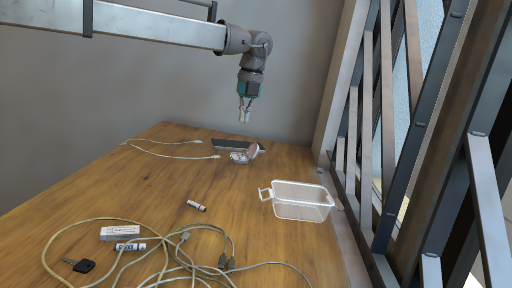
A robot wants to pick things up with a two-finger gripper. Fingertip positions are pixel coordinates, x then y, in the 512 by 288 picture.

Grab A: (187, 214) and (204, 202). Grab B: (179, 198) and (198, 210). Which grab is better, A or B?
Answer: A

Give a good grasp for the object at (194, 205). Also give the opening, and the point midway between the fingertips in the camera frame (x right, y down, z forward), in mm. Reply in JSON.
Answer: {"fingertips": [[183, 202], [208, 213]], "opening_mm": 58, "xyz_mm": [-113, 120, 598]}

